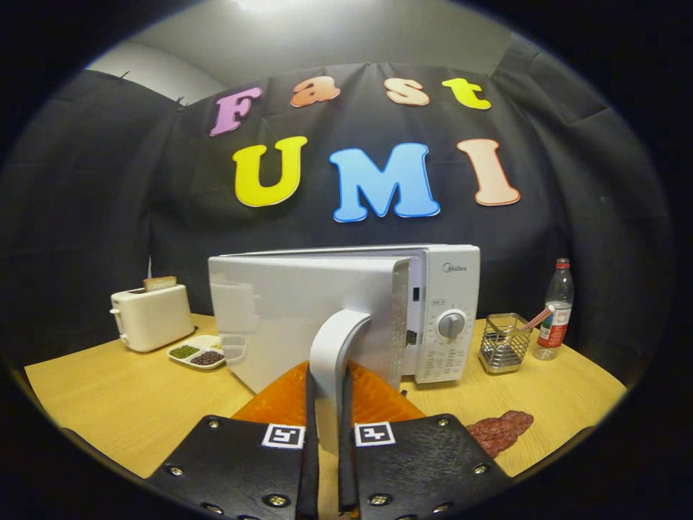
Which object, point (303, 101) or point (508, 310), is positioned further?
point (303, 101)

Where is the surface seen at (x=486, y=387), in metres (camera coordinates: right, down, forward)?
(0.217, 0.216, 0.261)

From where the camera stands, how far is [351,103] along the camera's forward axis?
732 mm

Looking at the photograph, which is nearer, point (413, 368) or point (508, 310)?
point (413, 368)

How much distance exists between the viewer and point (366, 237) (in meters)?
0.708

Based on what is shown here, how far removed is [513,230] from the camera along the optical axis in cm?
57.6

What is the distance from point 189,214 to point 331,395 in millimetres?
960

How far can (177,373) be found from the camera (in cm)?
30.9

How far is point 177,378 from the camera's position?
0.294 m

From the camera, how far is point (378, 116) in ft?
2.339

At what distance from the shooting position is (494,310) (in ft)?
1.932

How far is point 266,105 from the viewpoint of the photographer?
2.597 feet

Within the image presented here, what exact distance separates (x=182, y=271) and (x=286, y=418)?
93.3 centimetres

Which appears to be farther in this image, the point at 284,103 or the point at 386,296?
the point at 284,103

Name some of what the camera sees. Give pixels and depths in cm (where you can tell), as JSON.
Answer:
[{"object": "door", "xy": [294, 318]}, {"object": "food", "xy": [499, 430]}, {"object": "toaster", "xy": [151, 316], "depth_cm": 39.2}, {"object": "microwave", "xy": [366, 310], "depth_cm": 12.9}, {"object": "small divided dish", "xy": [197, 352], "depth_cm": 39.2}, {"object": "bottle", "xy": [557, 310]}]

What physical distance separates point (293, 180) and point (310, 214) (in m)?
0.160

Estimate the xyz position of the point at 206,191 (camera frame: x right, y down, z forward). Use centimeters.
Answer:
(-54.9, -32.2, 78.3)

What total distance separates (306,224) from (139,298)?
546 mm
